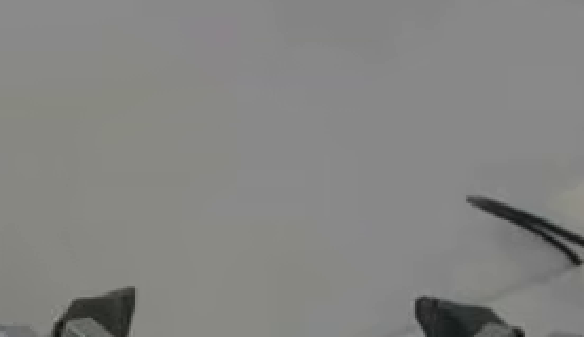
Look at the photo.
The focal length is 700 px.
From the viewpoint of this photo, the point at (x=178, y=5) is 62 centimetres away.
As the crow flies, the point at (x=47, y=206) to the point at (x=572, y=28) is 53 centimetres.
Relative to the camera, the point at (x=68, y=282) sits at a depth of 66 centimetres.
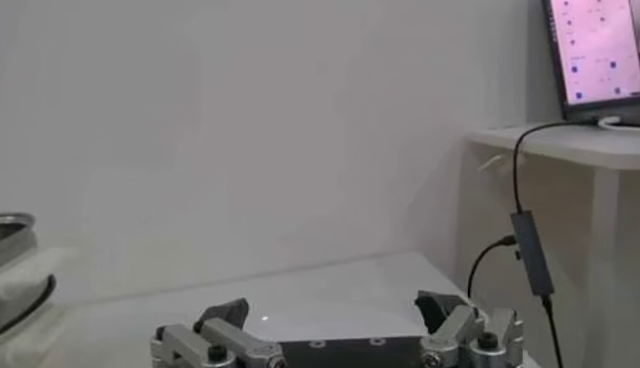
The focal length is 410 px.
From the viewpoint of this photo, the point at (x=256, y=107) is 71 centimetres away.
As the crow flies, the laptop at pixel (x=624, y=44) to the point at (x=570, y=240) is 34 centimetres.
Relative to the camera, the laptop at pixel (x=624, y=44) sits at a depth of 71 centimetres.
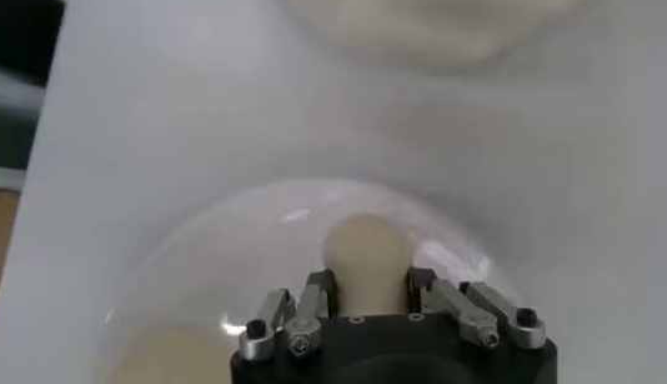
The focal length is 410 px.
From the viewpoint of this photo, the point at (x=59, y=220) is 31 centimetres away.
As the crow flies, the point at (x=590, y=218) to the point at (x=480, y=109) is 14 centimetres.
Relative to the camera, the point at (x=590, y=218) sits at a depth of 36 centimetres.
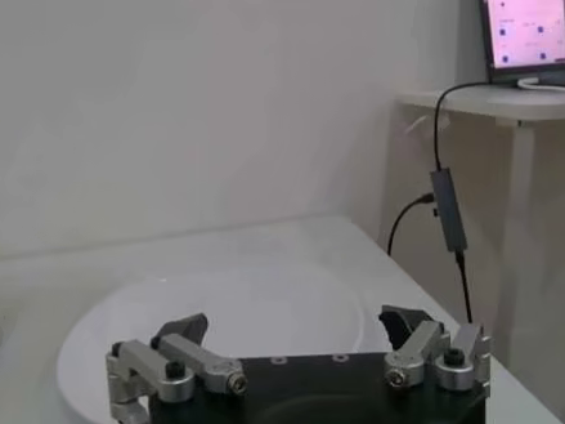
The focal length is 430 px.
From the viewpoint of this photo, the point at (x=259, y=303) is 52 centimetres away.
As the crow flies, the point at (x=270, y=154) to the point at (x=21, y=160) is 43 centimetres.
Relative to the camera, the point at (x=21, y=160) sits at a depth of 71 centimetres.
